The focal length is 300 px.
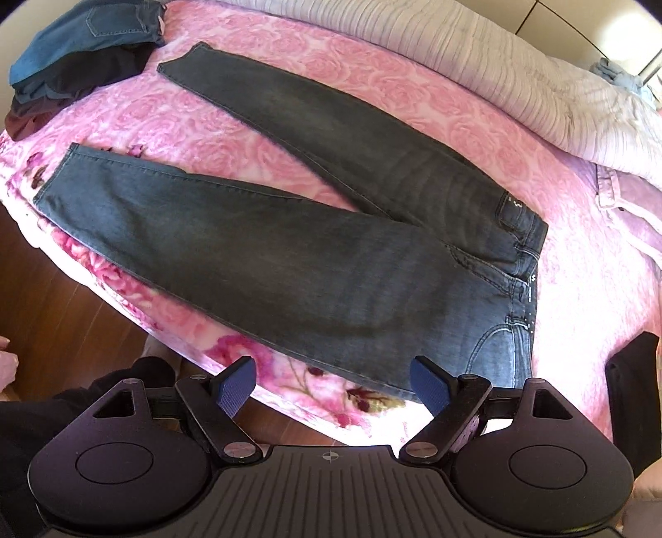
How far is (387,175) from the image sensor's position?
444 millimetres

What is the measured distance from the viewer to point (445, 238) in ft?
1.38

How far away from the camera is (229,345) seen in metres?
0.34

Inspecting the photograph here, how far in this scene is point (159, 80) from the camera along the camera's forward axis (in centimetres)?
44.6

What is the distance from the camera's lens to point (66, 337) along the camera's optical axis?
83.0cm

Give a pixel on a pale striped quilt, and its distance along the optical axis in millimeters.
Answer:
(517, 79), 497 millimeters

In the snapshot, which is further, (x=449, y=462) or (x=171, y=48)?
(x=171, y=48)

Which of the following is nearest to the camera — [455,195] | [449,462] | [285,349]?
[449,462]

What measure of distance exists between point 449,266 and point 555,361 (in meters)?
0.28

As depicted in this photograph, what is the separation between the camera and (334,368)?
0.35m

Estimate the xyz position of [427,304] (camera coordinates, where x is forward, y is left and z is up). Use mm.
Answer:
(385, -140, -28)

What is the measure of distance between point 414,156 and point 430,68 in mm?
320

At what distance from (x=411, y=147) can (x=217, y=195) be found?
332 mm

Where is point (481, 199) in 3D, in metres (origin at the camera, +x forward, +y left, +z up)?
(0.469, -0.283, 0.148)

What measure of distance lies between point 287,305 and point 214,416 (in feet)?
0.95

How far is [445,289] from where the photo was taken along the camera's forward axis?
393 millimetres

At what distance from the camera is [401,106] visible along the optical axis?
1.689 feet

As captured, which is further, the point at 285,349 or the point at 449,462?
the point at 285,349
